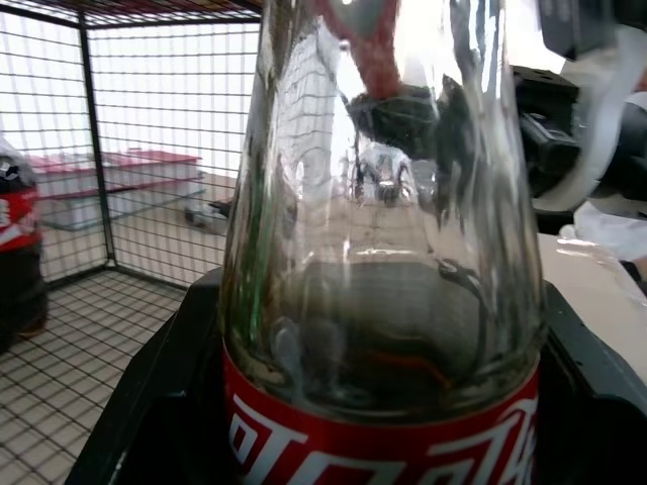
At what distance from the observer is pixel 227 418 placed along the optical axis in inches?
2.34

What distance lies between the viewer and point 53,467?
18.4 centimetres

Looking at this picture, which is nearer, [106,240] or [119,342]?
[119,342]

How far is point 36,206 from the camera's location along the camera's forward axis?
26.2 centimetres

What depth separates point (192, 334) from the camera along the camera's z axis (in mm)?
65

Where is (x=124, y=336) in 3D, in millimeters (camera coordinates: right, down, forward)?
(-148, 69, 289)

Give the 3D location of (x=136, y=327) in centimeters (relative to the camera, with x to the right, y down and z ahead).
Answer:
(-14.5, 6.5, 30.2)

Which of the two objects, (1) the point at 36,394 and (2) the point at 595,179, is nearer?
(2) the point at 595,179

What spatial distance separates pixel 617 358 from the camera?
0.207ft

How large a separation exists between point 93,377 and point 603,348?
27.1 cm

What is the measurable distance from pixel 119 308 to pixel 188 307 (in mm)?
299

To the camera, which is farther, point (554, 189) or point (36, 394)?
point (36, 394)

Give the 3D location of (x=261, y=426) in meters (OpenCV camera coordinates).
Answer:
(-0.009, 0.025, 0.055)

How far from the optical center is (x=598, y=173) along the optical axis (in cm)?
15.2

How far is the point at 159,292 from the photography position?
357 millimetres

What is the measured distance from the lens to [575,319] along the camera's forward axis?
6.9cm

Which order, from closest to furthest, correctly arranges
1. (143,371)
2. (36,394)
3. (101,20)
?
(143,371)
(36,394)
(101,20)

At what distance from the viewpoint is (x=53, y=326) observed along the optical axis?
11.61 inches

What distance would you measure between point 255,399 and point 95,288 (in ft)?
1.188

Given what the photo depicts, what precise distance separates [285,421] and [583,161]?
0.154 meters

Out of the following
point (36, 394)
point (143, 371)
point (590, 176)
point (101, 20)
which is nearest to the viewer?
point (143, 371)

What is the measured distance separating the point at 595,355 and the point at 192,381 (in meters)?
0.063

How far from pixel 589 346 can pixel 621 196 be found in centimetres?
14.4
